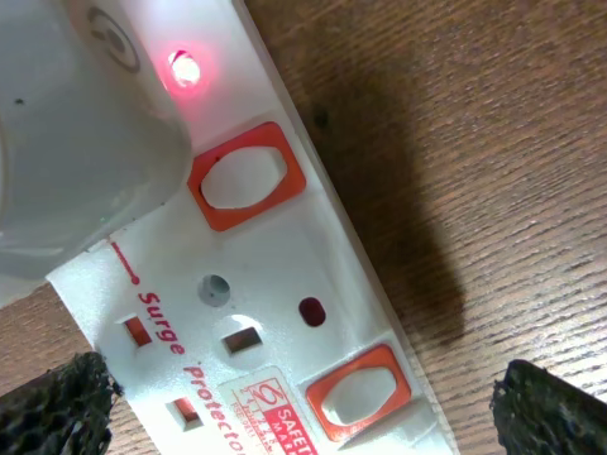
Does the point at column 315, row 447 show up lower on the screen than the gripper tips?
Yes
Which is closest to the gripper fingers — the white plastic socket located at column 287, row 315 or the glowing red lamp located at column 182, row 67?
The white plastic socket
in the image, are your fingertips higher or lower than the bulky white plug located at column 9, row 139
Lower
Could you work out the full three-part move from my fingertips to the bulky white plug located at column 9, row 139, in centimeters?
Left by 3.5 centimeters, up by 6.0 centimeters, back by 2.3 centimeters
